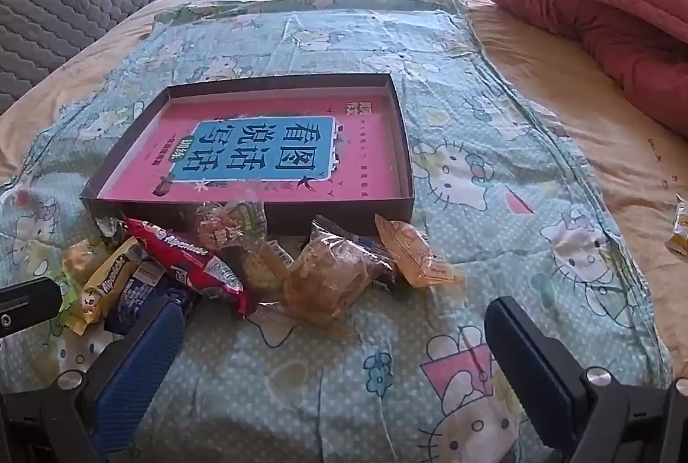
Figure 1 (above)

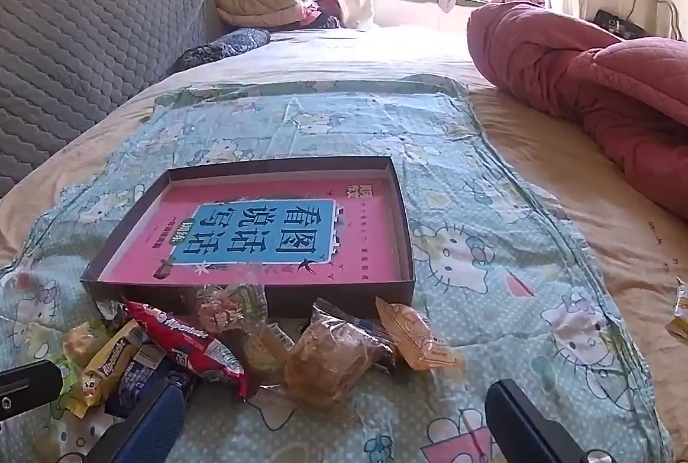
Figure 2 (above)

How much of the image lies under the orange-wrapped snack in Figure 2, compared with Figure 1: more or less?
Less.

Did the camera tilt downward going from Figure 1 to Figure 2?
No.

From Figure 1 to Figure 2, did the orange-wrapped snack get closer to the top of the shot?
No.

